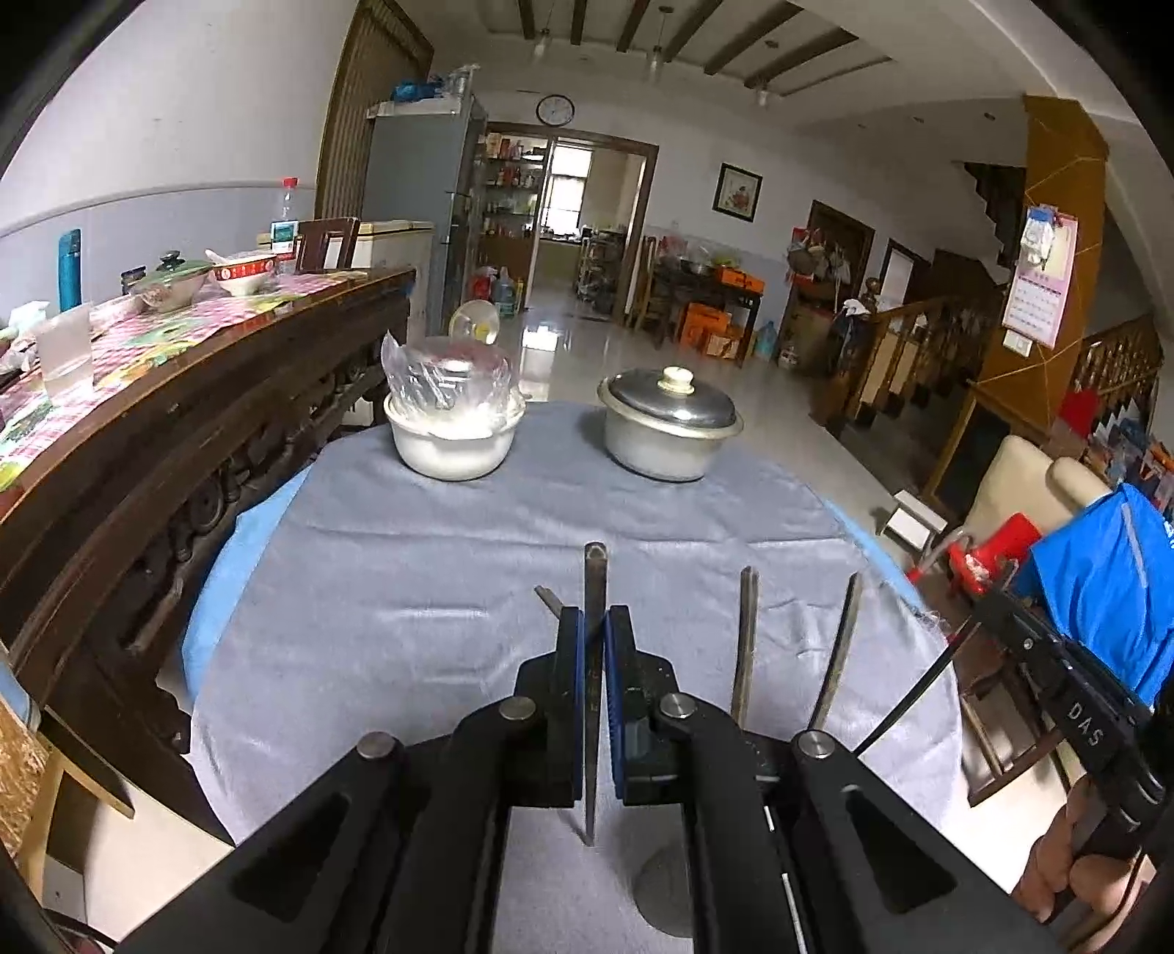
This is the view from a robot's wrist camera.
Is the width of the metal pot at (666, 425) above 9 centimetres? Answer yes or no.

Yes

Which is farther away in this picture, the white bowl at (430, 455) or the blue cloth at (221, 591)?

The white bowl

